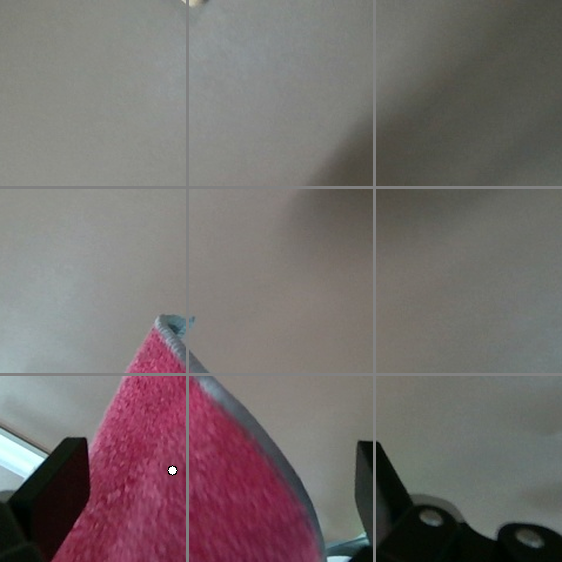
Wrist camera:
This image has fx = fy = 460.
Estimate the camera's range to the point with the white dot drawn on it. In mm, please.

168

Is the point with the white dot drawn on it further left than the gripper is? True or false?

True.

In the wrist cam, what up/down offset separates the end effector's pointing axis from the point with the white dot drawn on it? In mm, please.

9 down

